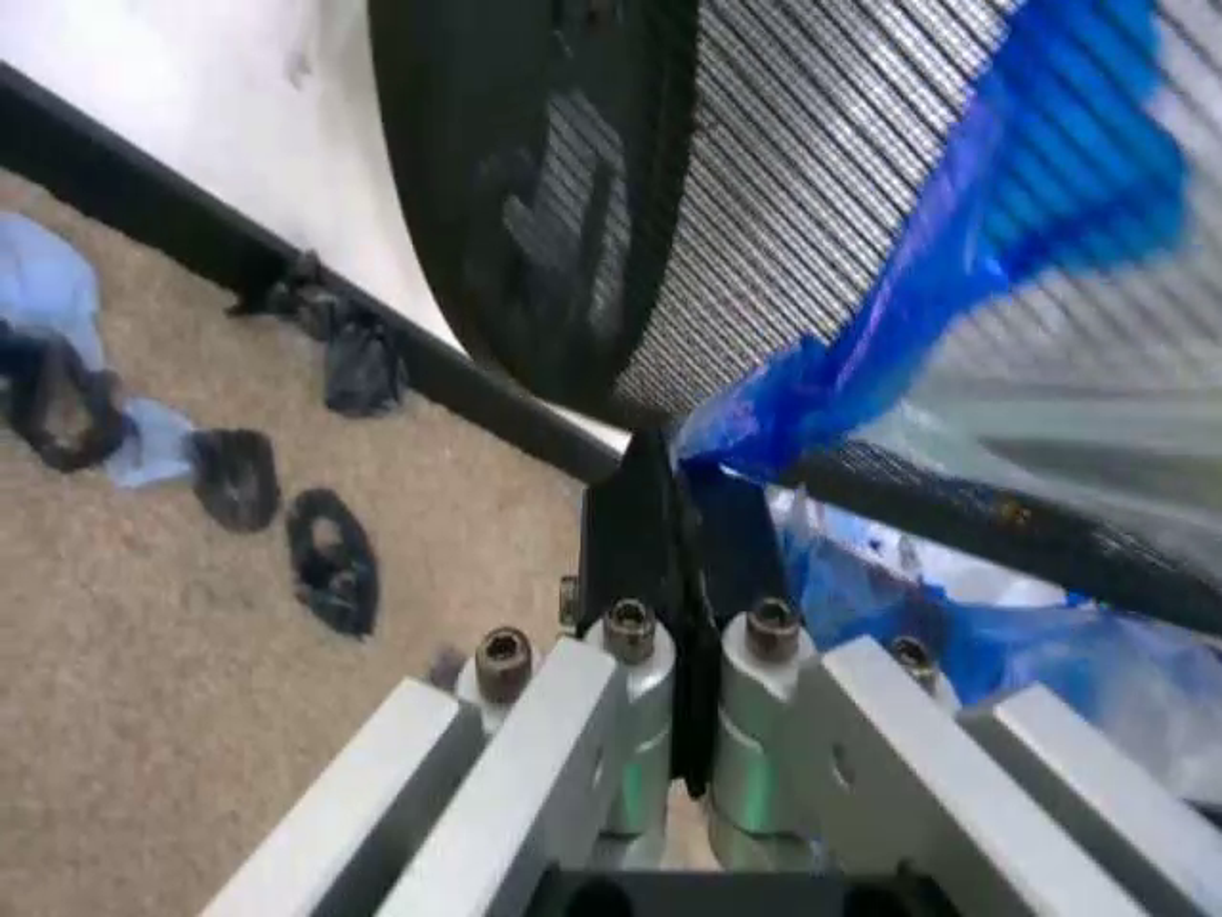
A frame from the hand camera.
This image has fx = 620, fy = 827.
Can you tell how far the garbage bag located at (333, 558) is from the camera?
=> Around 0.432 m
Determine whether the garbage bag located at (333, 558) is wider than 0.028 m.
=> Yes
